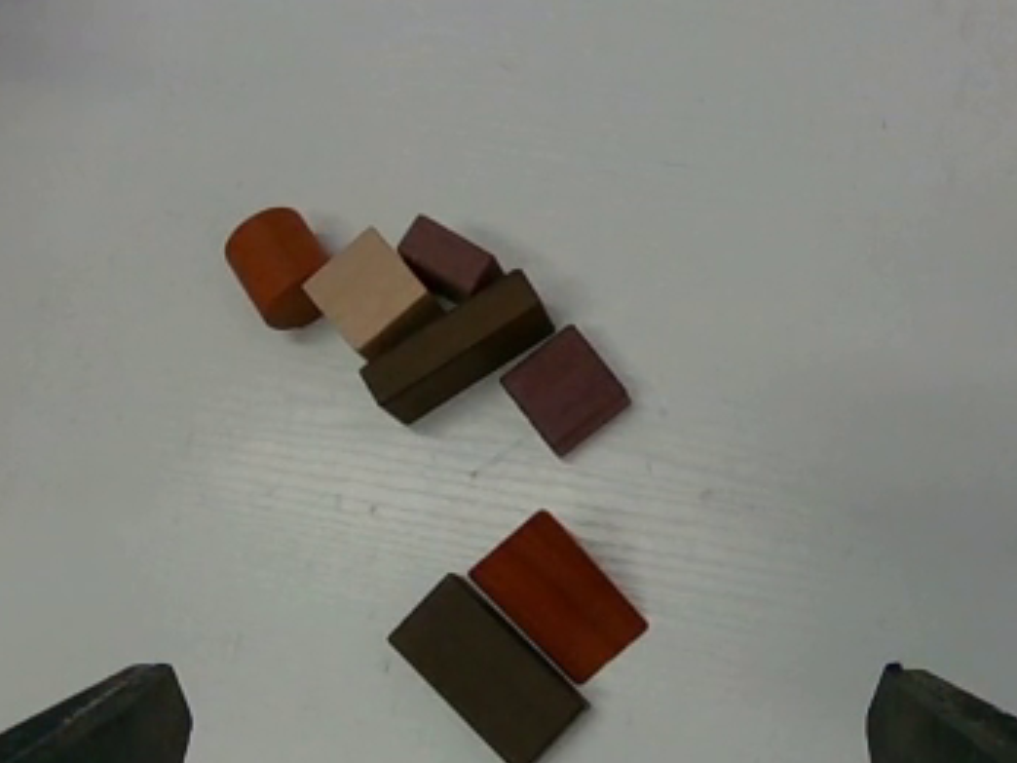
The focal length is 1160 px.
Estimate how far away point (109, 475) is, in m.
0.397
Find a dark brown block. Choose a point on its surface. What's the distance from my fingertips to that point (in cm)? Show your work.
Where the fingertips would meet: at (518, 692), depth: about 14.9 cm
Dark brown block: at (492, 679), depth: about 35.0 cm
Ahead = object depth - fingertip depth = 35.0 - 14.9 = 20.1 cm
Right of the fingertips: about -0.8 cm
Down from the fingertips: about 2.4 cm
Straight-line distance = sqrt(ahead^2 + right^2 + down^2) = sqrt(20.1^2 + (-0.8)^2 + 2.4^2) = 20.3 cm
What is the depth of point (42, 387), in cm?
40.7
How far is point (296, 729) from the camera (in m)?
0.373
